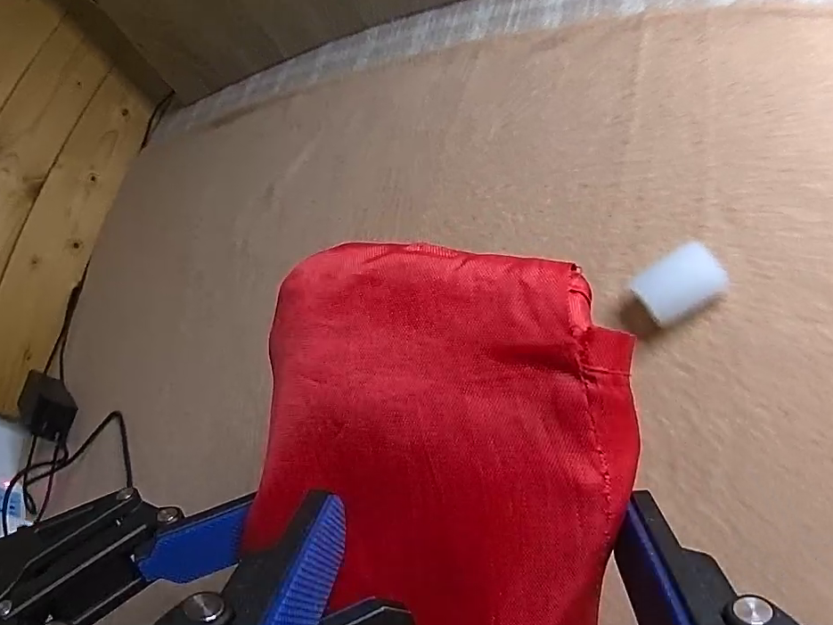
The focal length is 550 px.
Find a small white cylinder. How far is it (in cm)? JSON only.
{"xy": [678, 284], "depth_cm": 17.7}
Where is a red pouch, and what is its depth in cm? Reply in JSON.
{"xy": [455, 393], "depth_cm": 11.4}
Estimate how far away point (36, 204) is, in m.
0.429
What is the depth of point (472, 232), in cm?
24.2
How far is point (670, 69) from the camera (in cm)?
22.1
